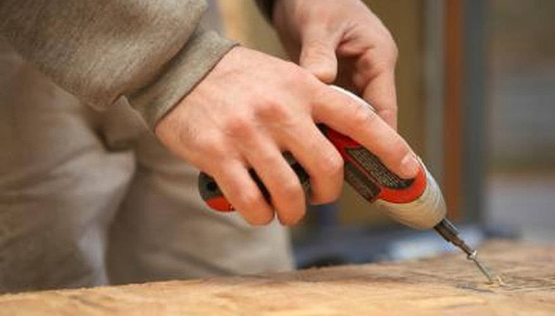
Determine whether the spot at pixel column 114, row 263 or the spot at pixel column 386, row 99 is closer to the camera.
The spot at pixel column 386, row 99 sits closer.
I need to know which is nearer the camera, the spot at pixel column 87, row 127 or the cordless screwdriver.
The cordless screwdriver is closer.
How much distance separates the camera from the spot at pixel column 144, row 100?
That's 104.0 centimeters.
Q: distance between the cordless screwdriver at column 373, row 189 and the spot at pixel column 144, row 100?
Approximately 16.9 centimeters.
